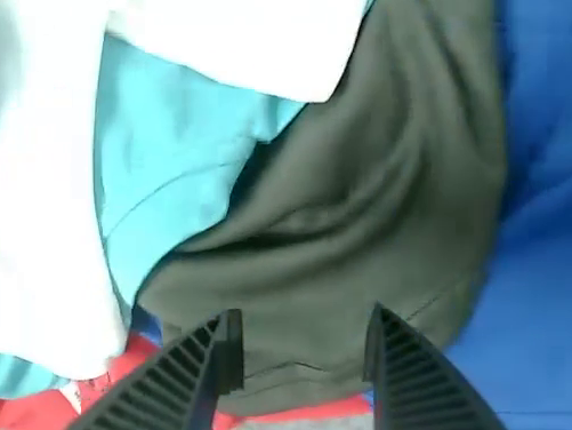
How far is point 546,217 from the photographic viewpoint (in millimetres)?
177

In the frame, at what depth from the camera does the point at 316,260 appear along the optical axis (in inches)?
6.78

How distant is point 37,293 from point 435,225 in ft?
0.50

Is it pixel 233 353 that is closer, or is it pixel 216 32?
pixel 233 353

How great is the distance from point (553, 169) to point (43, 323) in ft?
0.64

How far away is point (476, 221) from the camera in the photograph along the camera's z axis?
0.566 feet

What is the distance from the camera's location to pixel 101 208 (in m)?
0.19

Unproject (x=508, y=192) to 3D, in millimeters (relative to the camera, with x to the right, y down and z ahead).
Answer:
(76, -7, 179)

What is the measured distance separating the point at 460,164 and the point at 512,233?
32 mm

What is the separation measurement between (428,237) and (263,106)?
0.230 ft

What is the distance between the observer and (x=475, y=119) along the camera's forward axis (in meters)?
0.17

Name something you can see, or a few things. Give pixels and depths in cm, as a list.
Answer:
- red shirt (23,413): 24.5 cm

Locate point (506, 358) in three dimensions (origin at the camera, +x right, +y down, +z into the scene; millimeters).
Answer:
(78, 51, 183)

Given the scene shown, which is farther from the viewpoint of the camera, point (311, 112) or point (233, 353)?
point (311, 112)

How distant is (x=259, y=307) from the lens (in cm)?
17.7

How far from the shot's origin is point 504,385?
18.3cm

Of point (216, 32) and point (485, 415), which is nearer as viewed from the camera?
point (485, 415)

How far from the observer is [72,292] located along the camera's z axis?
0.20 m
